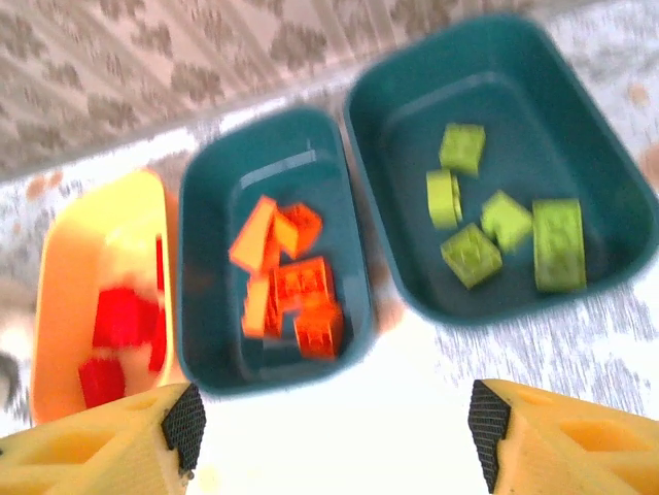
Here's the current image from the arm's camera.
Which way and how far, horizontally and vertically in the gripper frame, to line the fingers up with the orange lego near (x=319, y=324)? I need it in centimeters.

Left: 1.0 cm, down: 12.2 cm.

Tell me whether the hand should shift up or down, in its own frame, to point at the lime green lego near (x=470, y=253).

Down.

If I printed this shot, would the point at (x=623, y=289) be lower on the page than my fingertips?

No.

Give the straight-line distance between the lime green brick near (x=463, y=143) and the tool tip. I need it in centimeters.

29.5 cm.

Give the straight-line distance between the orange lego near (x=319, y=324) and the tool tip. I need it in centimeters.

23.3 cm.

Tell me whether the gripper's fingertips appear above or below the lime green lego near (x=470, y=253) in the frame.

Below.

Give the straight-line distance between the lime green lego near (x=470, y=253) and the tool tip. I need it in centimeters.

23.9 cm.

